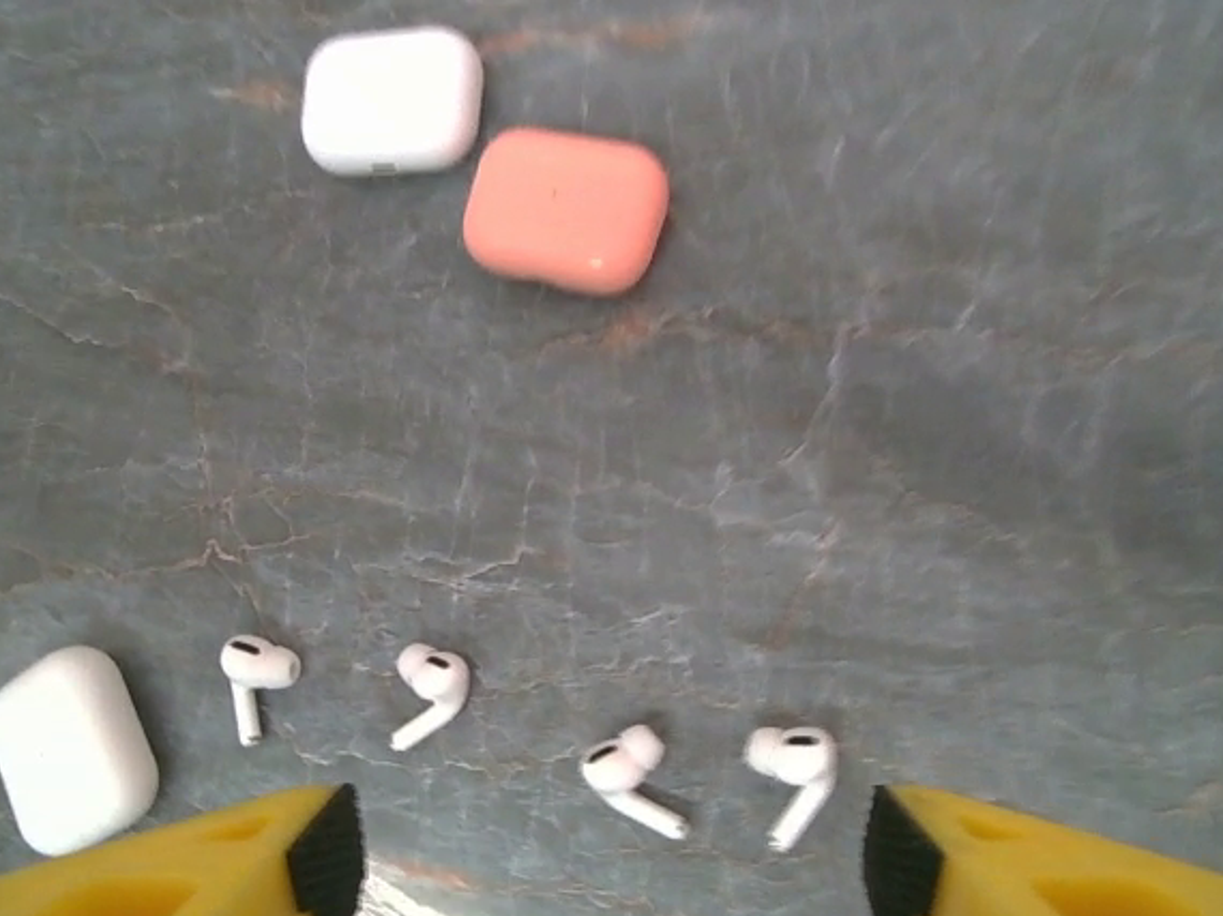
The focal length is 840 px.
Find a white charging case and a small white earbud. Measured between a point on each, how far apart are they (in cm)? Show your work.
White charging case: pixel (74, 756), depth ~ 25.0 cm
Small white earbud: pixel (616, 762), depth ~ 22.1 cm
Difference across the image ~ 16.3 cm
Depth difference = 25.0 - 22.1 = 2.9 cm
Straight-line distance = sqrt(difference across the image**2 + depth difference**2) = sqrt(16.3**2 + 2.9**2) = 16.6 cm
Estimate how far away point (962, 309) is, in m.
0.233
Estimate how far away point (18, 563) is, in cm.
28.9
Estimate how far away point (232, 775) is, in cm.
25.9
